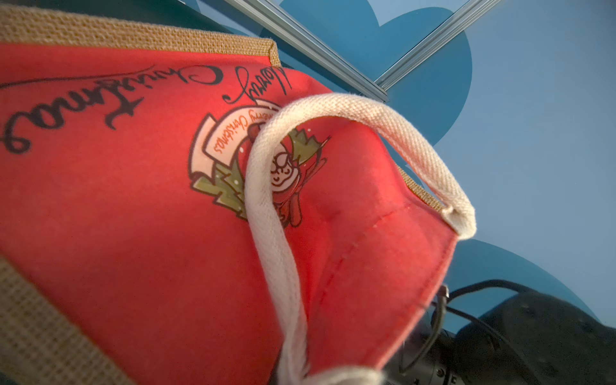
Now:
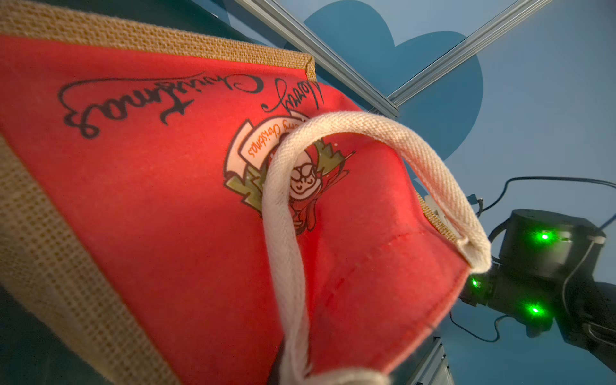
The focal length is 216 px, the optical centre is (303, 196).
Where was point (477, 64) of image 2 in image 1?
[466, 41]
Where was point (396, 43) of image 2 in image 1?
[380, 23]
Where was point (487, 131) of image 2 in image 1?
[477, 111]
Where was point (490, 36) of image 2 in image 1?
[478, 11]
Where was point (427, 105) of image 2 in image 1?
[415, 87]
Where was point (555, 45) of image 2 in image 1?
[544, 17]
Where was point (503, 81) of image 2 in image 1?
[492, 58]
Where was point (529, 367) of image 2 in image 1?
hidden
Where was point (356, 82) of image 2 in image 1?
[341, 67]
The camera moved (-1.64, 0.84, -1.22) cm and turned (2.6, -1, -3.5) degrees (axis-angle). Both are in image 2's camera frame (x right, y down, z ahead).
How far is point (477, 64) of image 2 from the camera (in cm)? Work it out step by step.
Match in image 1: (466, 41)
Lens distortion: small, but non-square pixels can throw off triangulation
Depth ≈ 54.8 cm
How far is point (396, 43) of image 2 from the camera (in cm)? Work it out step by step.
Match in image 1: (380, 23)
Lens distortion: small, but non-square pixels can throw off triangulation
Depth ≈ 50.7 cm
